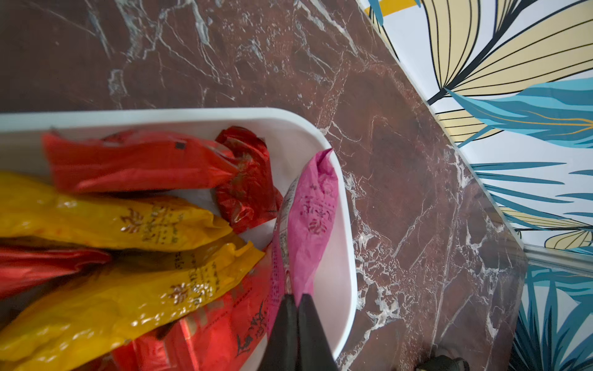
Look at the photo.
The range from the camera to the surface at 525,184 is 0.383 metres.
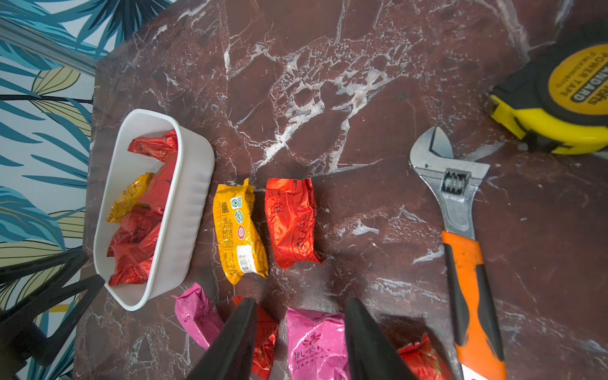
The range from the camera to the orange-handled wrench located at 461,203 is 0.172 metres.
